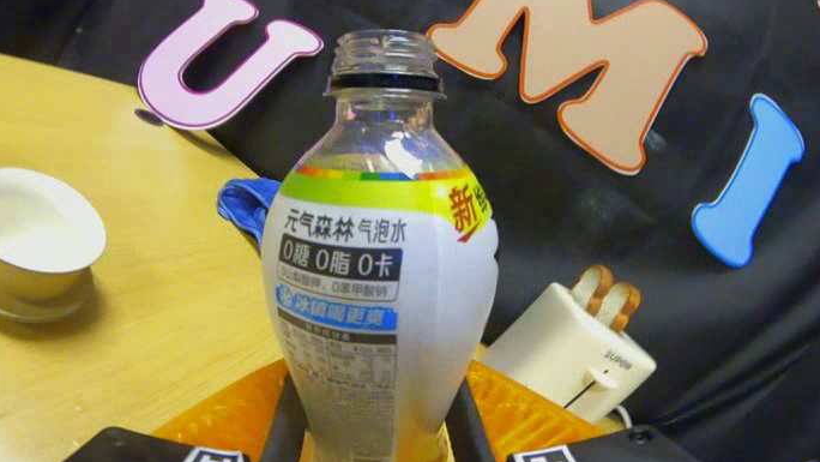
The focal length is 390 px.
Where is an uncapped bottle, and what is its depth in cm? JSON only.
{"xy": [380, 275], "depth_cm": 7.4}
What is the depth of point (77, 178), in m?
0.303
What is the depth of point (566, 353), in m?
0.283
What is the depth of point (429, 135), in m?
0.094
